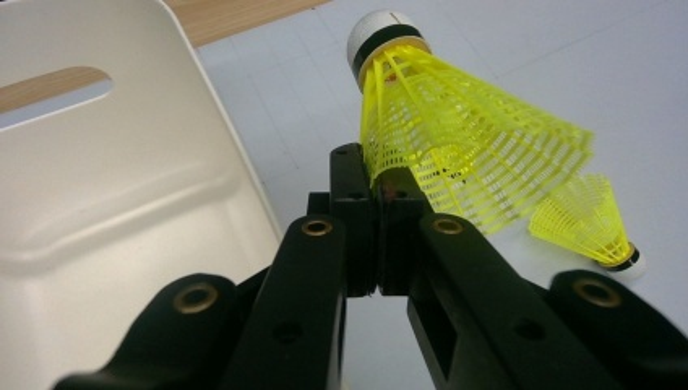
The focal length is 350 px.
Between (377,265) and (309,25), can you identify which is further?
(309,25)

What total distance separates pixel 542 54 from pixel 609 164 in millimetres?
126

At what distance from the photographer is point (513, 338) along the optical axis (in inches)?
2.03

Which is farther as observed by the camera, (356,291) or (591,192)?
(591,192)

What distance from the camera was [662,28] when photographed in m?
0.37

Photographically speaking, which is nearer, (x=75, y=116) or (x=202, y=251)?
(x=75, y=116)

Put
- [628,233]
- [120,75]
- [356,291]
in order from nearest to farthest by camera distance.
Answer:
[356,291], [120,75], [628,233]

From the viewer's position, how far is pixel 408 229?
8.8 cm

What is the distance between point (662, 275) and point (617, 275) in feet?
0.13

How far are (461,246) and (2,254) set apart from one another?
0.31 metres

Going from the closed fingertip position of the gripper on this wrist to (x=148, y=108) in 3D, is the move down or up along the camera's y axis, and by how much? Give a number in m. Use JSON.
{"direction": "up", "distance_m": 0.050}

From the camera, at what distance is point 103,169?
0.25 meters

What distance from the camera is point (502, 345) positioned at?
5.0 cm

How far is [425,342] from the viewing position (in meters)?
0.08

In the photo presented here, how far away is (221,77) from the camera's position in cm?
31.6

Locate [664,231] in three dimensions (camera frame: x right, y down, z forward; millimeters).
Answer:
(267, 30, 292)

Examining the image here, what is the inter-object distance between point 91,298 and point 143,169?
0.10 m

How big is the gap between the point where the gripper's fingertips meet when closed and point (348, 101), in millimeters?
222

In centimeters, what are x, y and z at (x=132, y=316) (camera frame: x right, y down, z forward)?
(-14.5, 8.2, 23.9)

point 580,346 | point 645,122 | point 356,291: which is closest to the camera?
point 580,346

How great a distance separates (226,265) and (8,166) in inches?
5.56

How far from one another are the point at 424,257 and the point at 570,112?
32.9cm

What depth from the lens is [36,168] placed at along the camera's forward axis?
219 millimetres

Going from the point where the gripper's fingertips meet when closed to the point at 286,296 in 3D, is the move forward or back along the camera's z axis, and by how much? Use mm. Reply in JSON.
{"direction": "back", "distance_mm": 47}

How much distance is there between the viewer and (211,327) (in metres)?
0.06

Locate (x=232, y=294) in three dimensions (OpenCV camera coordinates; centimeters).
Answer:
(-2.0, 1.8, 6.3)

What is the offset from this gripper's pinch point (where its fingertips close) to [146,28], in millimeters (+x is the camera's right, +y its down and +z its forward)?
(-101, -76, 62)
